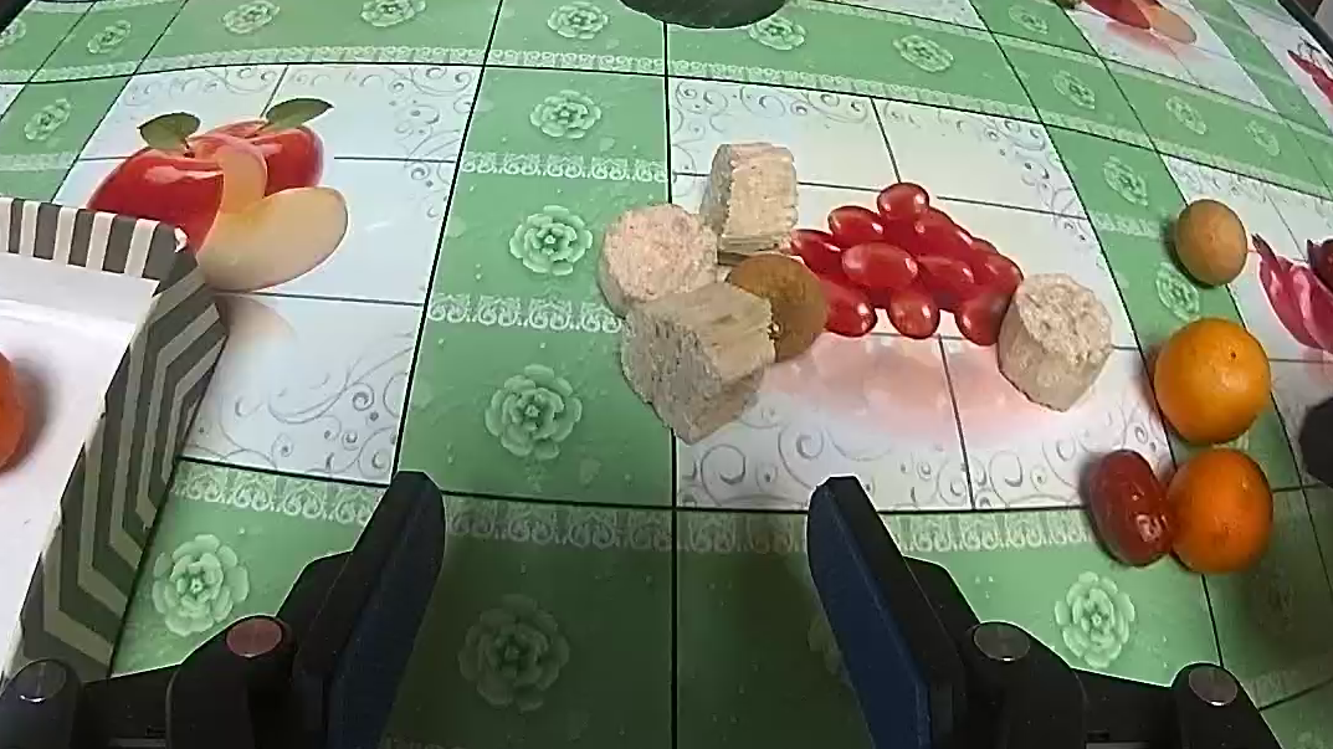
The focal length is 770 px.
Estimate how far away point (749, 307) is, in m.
0.15
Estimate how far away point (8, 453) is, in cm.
13.1
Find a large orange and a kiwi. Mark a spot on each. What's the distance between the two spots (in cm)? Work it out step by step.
Large orange: pixel (1208, 380), depth ≈ 15.0 cm
Kiwi: pixel (780, 280), depth ≈ 16.3 cm
Offset in the image plane ≈ 11.5 cm
Depth offset = 16.3 - 15.0 = 1.3 cm
Total distance = sqrt(offset in the image plane^2 + depth offset^2) = sqrt(11.5^2 + 1.3^2) = 11.6 cm
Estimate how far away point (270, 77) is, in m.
0.23
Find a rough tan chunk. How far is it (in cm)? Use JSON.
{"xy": [691, 353], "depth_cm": 14.5}
